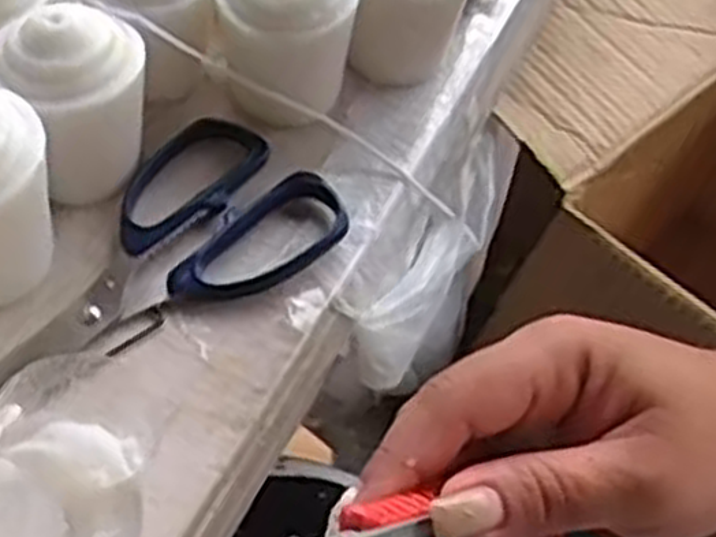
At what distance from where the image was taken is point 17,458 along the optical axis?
0.330m

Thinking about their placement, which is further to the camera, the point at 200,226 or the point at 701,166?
the point at 701,166

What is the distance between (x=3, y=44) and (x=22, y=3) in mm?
33

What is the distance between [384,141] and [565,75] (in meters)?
0.228

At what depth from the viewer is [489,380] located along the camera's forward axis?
0.278 m

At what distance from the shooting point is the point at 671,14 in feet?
2.243

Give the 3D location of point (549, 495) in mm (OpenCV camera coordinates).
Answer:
(48, 57, 269)

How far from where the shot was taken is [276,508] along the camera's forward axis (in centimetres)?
53.9

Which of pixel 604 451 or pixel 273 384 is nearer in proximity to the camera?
pixel 604 451

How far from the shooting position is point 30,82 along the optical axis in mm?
368

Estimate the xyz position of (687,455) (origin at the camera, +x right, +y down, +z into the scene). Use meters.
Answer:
(0.084, 0.048, 0.274)

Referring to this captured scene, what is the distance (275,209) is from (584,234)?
0.723 feet

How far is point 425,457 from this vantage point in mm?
270

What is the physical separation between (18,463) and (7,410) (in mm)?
40

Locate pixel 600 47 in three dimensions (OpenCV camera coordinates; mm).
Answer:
(149, -137, 659)

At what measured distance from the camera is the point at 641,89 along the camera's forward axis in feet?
2.132

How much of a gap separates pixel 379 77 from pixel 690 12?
310 mm

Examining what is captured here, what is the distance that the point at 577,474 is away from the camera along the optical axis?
0.271 meters

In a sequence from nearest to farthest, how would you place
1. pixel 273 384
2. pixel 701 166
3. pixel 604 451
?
1. pixel 604 451
2. pixel 273 384
3. pixel 701 166

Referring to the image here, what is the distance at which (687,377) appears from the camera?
292mm

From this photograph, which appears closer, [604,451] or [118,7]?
[604,451]

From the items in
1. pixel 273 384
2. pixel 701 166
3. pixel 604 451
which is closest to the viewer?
pixel 604 451

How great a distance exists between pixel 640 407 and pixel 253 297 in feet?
0.538
